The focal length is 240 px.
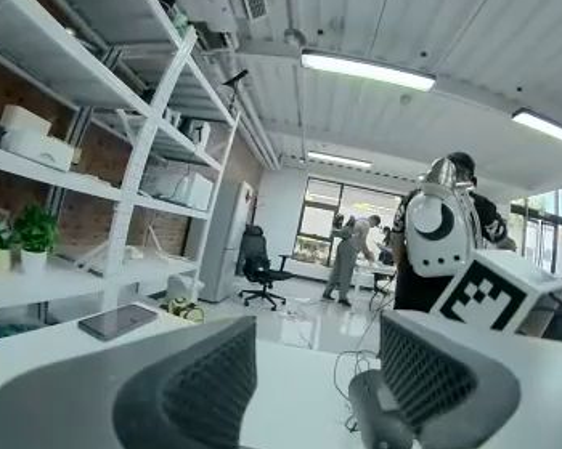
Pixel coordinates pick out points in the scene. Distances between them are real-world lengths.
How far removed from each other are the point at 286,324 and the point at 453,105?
345.7 cm

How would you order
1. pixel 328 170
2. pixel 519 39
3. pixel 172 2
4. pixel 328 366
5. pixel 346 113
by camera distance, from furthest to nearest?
pixel 328 170, pixel 346 113, pixel 519 39, pixel 172 2, pixel 328 366

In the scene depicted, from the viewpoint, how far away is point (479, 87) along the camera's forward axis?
190.7 centimetres

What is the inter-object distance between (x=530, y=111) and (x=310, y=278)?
4.673 metres

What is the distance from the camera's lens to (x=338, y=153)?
460.7 centimetres

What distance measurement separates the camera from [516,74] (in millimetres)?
1494

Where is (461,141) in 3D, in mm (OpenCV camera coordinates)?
(2926, -1327, 3145)

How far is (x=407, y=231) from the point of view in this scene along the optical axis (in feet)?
3.864

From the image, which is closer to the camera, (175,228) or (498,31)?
(498,31)

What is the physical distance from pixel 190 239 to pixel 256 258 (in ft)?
3.102

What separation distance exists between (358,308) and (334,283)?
2.007 ft

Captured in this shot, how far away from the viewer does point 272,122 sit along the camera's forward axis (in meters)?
4.344

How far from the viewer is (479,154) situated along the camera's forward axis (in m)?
3.332

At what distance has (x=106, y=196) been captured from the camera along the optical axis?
3.276 ft

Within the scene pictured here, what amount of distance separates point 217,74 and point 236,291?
2955 mm

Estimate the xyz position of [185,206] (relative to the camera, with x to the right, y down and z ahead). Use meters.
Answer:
(-0.698, -0.126, 1.762)

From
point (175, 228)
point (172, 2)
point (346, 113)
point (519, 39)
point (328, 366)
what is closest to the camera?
point (328, 366)

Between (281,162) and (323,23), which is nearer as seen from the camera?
(323,23)

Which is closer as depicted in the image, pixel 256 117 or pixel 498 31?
pixel 498 31

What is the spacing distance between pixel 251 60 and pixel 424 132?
281.5cm

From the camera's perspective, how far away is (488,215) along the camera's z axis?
991 millimetres

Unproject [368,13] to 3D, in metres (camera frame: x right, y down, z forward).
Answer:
(0.695, -1.838, 1.563)

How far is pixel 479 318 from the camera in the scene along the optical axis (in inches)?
5.25
